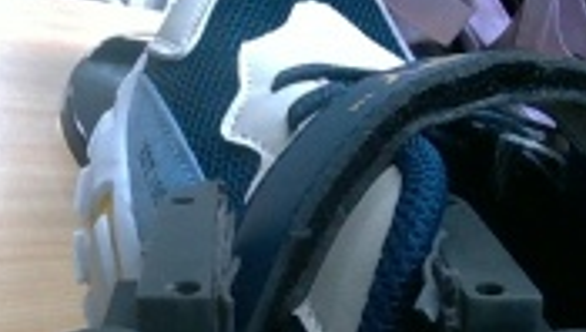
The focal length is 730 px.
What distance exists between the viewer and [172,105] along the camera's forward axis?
15.3 cm

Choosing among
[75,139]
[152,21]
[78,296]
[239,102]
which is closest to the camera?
[239,102]

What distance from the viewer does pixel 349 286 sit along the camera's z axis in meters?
0.087

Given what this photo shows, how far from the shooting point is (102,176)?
0.543 feet

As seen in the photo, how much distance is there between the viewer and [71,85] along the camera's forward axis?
1.387 ft

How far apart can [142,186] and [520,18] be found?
11.98 inches

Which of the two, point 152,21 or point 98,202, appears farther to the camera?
point 152,21

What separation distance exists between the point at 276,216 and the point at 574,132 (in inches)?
1.73

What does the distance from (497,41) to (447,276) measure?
35.2 cm

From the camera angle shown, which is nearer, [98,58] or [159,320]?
[159,320]

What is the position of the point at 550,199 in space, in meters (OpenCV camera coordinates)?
(0.039, 0.005, 0.112)

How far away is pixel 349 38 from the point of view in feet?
0.552

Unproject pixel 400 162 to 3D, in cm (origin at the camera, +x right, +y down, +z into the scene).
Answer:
(1.3, 0.0, 9.2)

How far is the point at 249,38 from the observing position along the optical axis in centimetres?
16.7

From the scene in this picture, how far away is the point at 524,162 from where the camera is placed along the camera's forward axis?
11.3cm

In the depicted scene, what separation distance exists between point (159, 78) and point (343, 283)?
88mm

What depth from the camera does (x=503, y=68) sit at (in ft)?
0.311

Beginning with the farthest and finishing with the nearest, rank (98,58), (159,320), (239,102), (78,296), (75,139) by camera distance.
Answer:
(98,58) > (75,139) > (78,296) > (239,102) > (159,320)

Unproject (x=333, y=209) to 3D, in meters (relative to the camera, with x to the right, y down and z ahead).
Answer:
(0.005, 0.005, 0.087)

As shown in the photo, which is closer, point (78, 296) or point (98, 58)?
point (78, 296)

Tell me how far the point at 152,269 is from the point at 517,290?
42 mm

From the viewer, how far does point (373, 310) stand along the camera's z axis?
0.279ft

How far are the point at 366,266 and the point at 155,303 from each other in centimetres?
2.6
